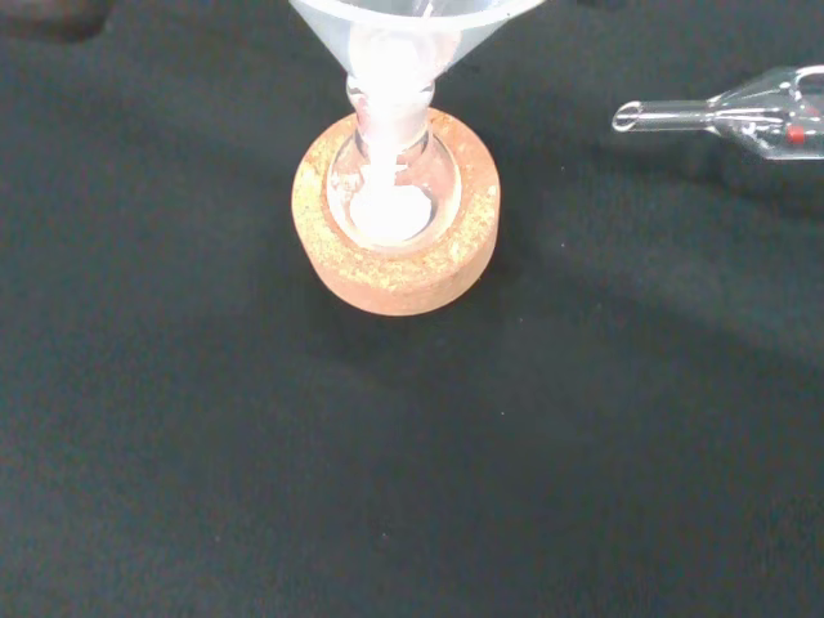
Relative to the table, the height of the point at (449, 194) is 3 cm.
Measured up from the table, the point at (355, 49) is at 13 cm.
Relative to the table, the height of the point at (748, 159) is 0 cm.
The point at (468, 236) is 3 cm above the table.
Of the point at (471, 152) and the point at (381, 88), the point at (381, 88) is higher.
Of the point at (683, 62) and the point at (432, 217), the point at (683, 62) is lower.
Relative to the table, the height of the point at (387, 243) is 3 cm.
